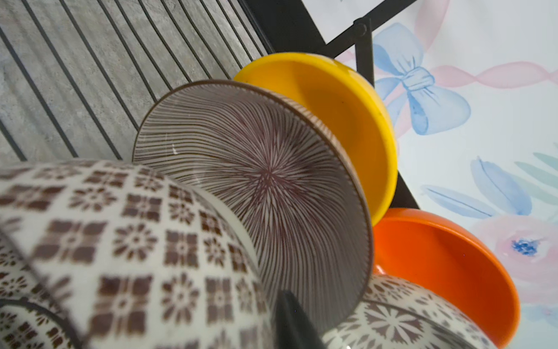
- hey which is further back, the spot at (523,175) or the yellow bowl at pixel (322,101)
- The spot at (523,175)
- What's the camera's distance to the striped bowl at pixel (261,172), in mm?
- 156 millimetres
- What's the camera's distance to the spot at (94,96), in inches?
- 6.0 inches
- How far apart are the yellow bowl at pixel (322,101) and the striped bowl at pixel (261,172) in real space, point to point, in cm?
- 4.7 centimetres
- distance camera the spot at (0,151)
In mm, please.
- 114 millimetres
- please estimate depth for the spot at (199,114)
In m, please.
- 0.129 metres
